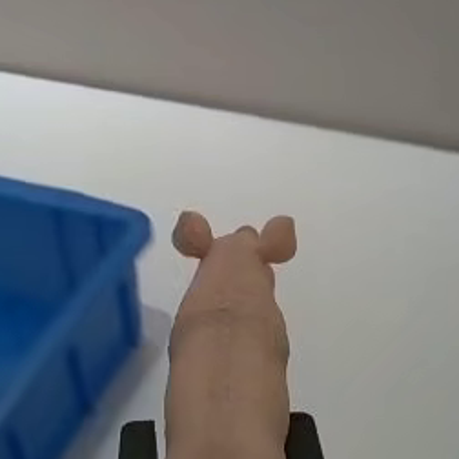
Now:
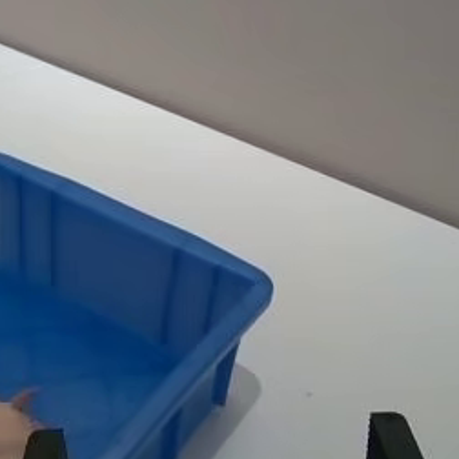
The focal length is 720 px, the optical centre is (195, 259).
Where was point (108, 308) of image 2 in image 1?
[17, 282]
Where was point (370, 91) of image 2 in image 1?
[248, 20]
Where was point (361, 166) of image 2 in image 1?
[259, 96]
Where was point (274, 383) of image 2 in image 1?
hidden
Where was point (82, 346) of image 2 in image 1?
out of view
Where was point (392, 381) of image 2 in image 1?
[303, 292]
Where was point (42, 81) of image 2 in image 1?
out of view
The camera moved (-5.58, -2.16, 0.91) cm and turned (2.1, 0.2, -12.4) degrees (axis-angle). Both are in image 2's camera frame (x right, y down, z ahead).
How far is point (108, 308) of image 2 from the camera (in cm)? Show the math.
Match in image 1: (17, 282)
Lens distortion: small
Without the rotation = (17, 282) rotated by (-2.1, -0.2, 12.4) degrees = (11, 269)
Parallax in x = 11 - 108 = -97 px
Pixels from centre = 11 - 195 = -184 px
Depth = (focal length · move right - pixels from centre · move ahead) / parallax = (720 · (-5.58) - (-184) · 0.91) / (-97) = (-4017.6 - (-167.44)) / (-97) = -3850.16 / (-97) = 39.7 cm
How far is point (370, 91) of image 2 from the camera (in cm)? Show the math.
Match in image 1: (248, 20)
Lens distortion: small
Without the rotation = (248, 20) rotated by (-2.1, -0.2, 12.4) degrees = (292, 65)
Parallax in x = 292 - 370 = -78 px
Pixels from centre = 292 - 195 = 97 px
Depth = (focal length · move right - pixels from centre · move ahead) / parallax = (720 · (-5.58) - 97 · 0.91) / (-78) = (-4017.6 - 88.27) / (-78) = -4105.87 / (-78) = 52.6 cm
